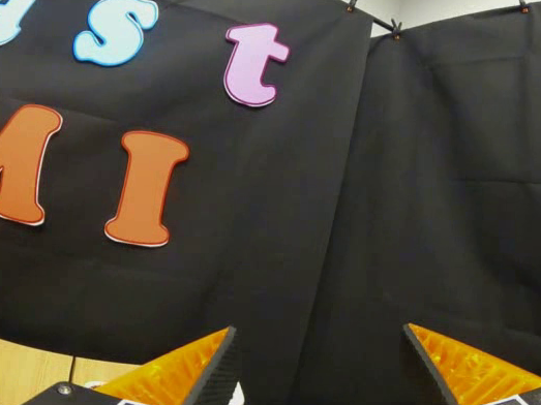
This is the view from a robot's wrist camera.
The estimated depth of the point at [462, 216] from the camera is 0.703 m.
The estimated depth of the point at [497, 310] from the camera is 0.563 m.
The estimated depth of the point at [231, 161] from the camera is 0.944 m.
